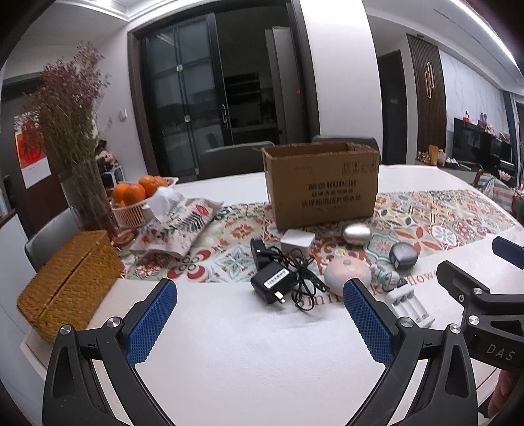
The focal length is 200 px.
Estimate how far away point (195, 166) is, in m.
1.733
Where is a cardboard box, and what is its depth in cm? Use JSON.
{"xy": [323, 182], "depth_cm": 35.8}
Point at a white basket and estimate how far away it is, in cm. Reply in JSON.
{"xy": [135, 215], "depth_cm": 49.1}
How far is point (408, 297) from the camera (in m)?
0.210
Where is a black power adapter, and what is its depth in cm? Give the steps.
Pixel: (273, 280)
Opposite edges: (261, 296), (288, 269)
Apparent size = sqrt((288 - 261)^2 + (296 - 269)^2) = 38 px
True size ≈ 5.1 cm
Distance = focal length * true size / apparent size = 200 * 5.1 / 38 = 26.8 cm
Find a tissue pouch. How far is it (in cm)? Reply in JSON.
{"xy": [173, 235], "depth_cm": 35.0}
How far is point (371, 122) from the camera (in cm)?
134.0
